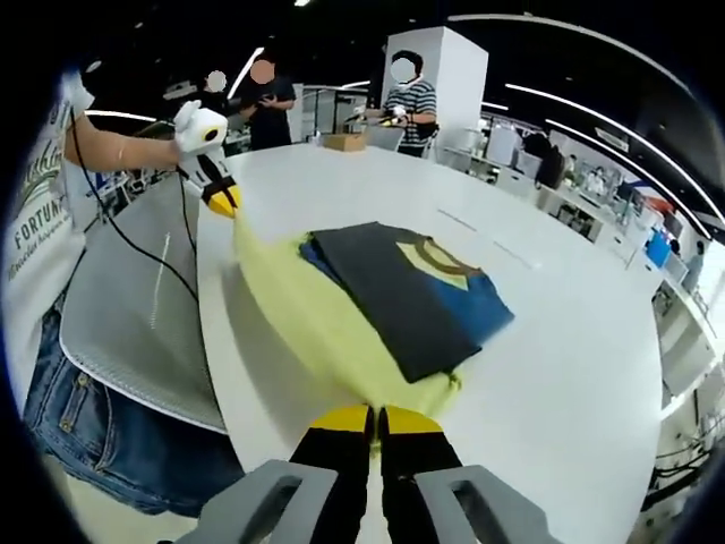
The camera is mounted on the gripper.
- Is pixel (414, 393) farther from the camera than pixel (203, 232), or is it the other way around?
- Pixel (203, 232), it's more distant.
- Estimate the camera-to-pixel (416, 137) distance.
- 146.0 cm, roughly.
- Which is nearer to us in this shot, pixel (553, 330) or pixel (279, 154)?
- Pixel (553, 330) is nearer.
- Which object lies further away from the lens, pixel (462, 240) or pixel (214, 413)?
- Farther: pixel (462, 240)
